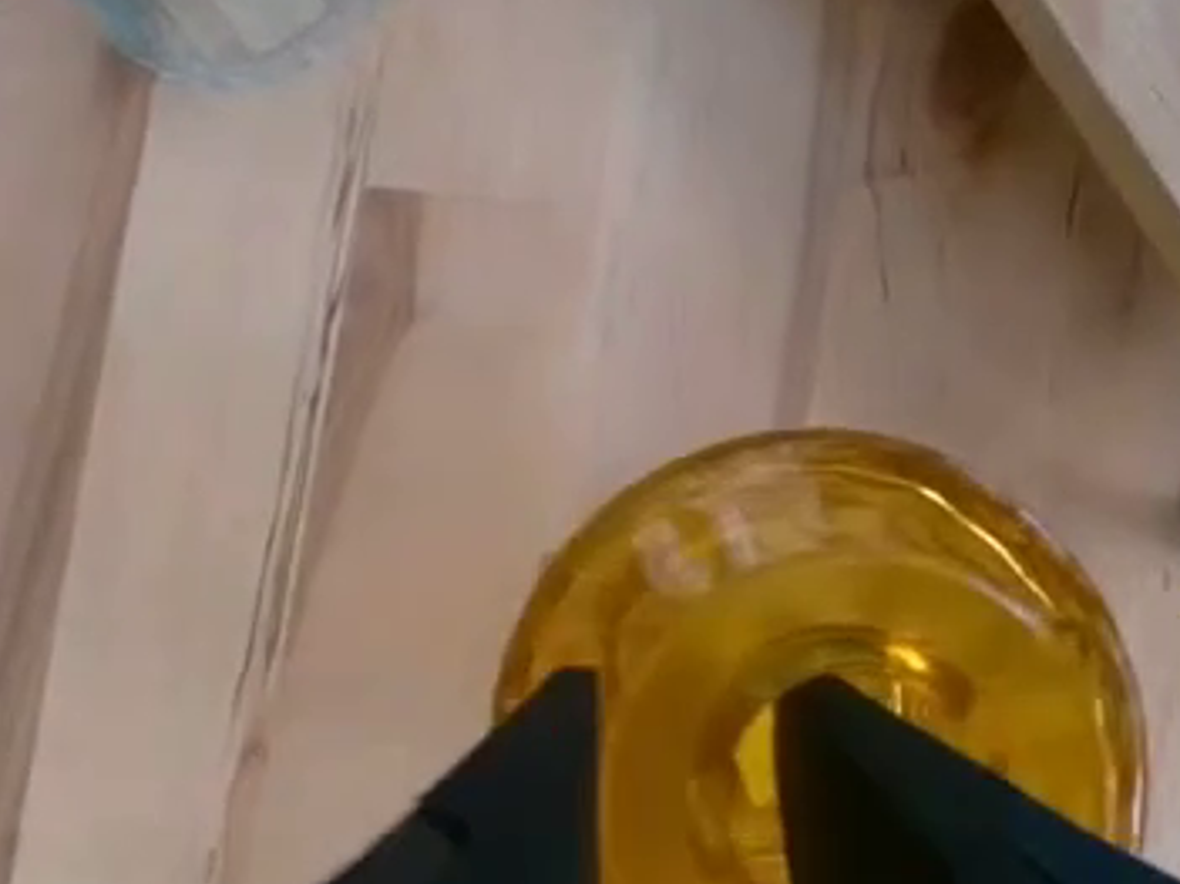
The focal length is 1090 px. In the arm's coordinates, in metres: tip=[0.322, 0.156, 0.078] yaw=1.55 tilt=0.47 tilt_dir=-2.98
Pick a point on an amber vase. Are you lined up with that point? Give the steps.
Amber vase: at (875, 559)
Going straight down, the gripper lands at: (704, 710)
Gap right in the picture: about 0.017 m
Gap up in the picture: about 0.015 m
Picture right, in the arm's axes = (cos(yaw), sin(yaw)) = (cos(1.55), sin(1.55)) = (0.021, 1.000)
Picture up, in the arm's axes = (-sin(yaw), cos(yaw)) = (-1.000, 0.021)
Move = gap right * picture right + gap up * picture up = 0.017 * (0.021, 1.000) + 0.015 * (-1.000, 0.021) = (-0.015, 0.017) m
Target = tip + move = (0.322, 0.156) + (-0.015, 0.017) = (0.307, 0.173) m
Length of the move = sqrt((-0.015)^2 + 0.017^2) = 0.023 m
Lined up (within 0.02 m)? 0.023 >= 0.02, so no
